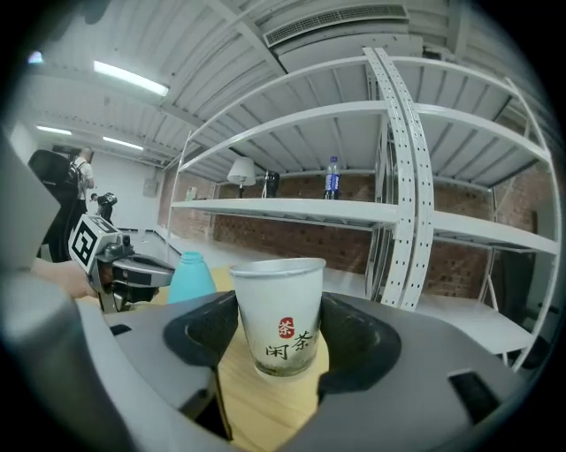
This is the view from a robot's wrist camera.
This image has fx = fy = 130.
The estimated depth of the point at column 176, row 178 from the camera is 128.9 cm.
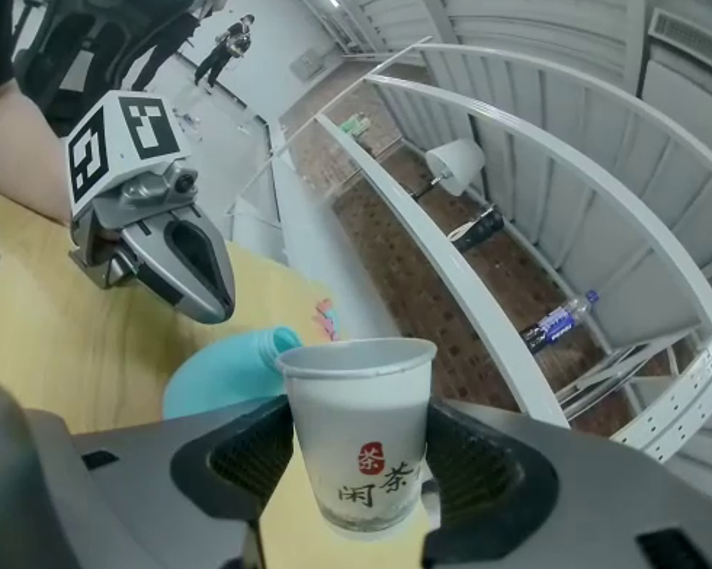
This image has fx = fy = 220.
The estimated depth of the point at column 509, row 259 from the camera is 95.1 cm.
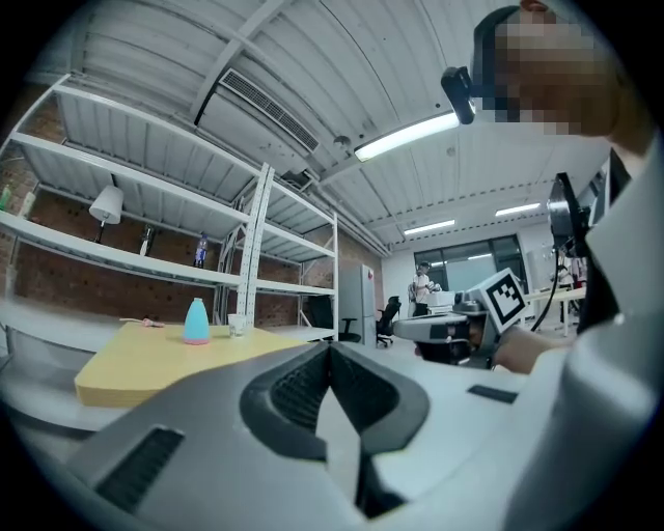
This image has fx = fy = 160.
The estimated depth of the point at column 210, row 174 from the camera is 100.9 cm.
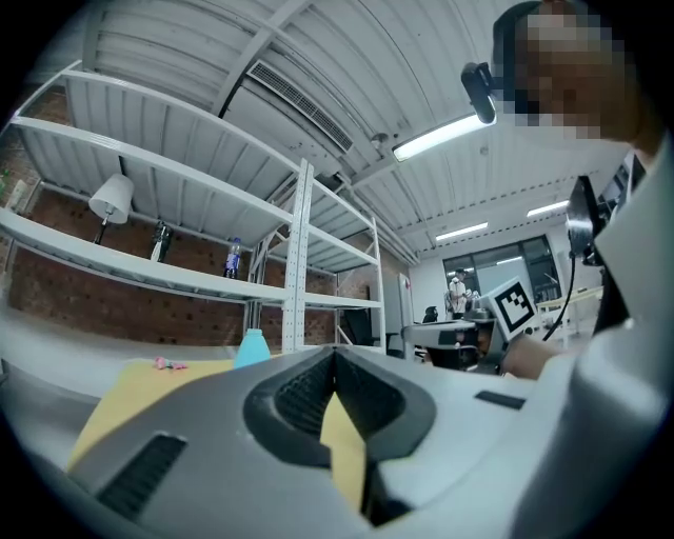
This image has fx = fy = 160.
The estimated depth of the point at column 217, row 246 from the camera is 105.9 cm.
